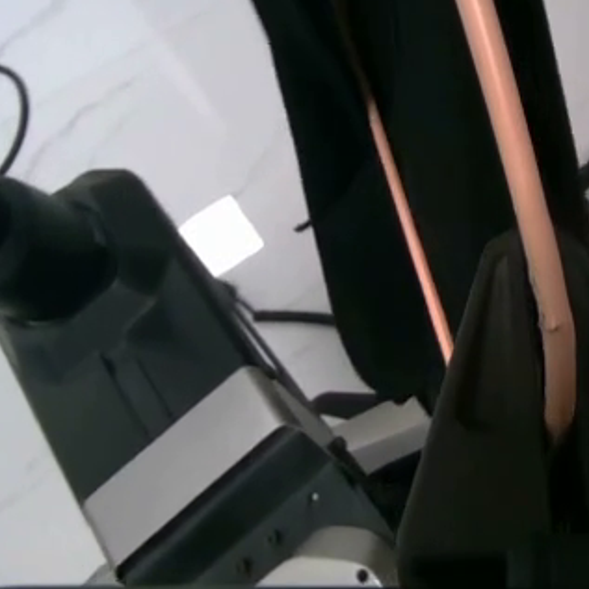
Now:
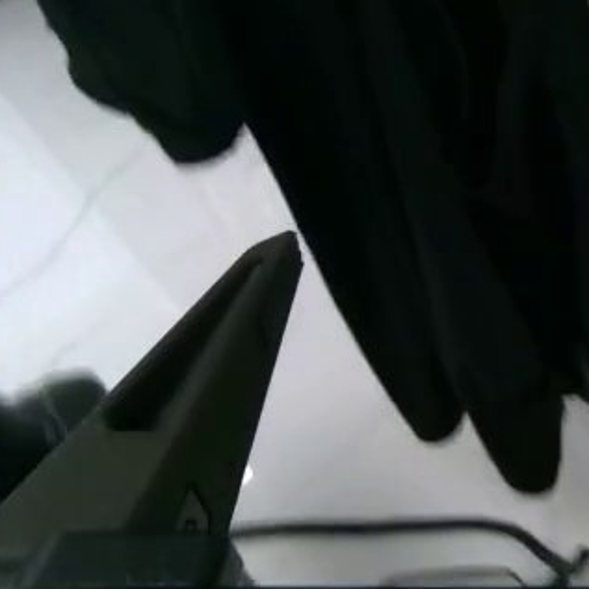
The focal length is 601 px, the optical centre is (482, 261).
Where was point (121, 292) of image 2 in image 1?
[135, 57]
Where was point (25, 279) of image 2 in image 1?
[30, 29]
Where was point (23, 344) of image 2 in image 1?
[36, 102]
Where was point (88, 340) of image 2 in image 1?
[104, 106]
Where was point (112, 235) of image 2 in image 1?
out of view
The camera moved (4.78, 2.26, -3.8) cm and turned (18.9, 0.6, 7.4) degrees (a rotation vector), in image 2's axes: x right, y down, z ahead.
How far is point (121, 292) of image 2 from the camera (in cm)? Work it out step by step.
Match in image 1: (135, 57)
Lens distortion: too large to triangulate
Depth by eye: about 145.3 cm
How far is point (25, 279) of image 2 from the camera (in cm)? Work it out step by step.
Match in image 1: (30, 29)
Lens distortion: too large to triangulate
Depth by eye: about 154.3 cm
